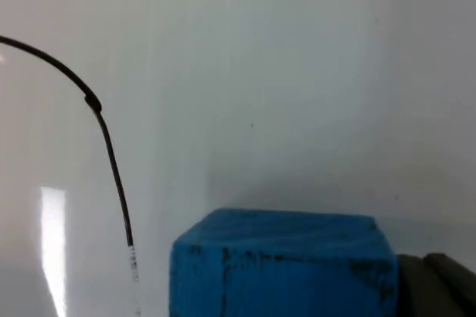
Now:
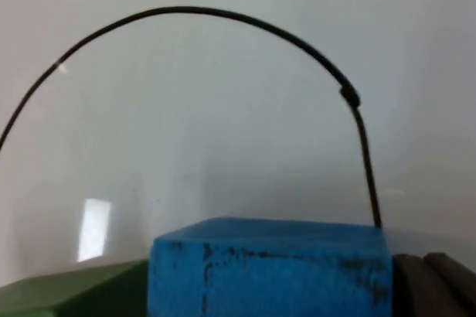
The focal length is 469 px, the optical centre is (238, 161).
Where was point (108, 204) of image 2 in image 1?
out of view
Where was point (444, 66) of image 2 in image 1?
[176, 69]
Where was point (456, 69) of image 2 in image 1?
[185, 71]
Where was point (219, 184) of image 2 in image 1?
[10, 185]
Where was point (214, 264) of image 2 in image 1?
moved
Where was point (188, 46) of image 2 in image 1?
out of view
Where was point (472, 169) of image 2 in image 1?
[205, 155]
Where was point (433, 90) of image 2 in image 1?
[170, 90]
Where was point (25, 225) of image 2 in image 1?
out of view
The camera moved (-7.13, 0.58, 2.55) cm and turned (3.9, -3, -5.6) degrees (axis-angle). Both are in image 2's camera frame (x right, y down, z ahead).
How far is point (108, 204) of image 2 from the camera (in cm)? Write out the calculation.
Same point in image 1: out of view, so can't triangulate
Depth: about 16.8 cm
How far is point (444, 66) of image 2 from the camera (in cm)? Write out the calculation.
Same point in image 1: (176, 69)
Lens distortion: small
Without the rotation = (176, 69) rotated by (-3.9, 3, 5.6) degrees = (209, 98)
Shift in x = 209 - 444 = -235 px
Pixels from centre = 209 - 238 = -29 px
Depth = (focal length * move right - pixels from centre * move ahead) / shift = (469 * (-7.13) - (-29) * 2.55) / (-235) = (-3343.97 - (-73.95)) / (-235) = -3270.02 / (-235) = 13.9 cm
